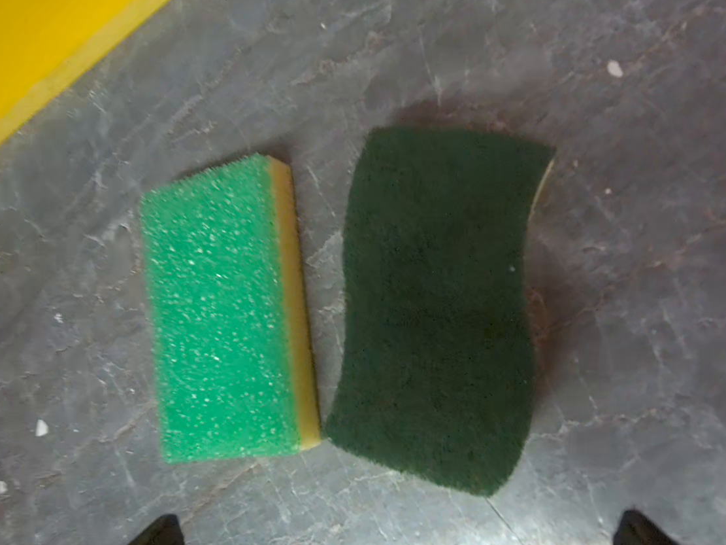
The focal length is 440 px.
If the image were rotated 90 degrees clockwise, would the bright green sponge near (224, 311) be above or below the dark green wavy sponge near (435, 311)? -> above
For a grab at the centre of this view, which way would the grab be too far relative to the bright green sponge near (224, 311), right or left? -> right
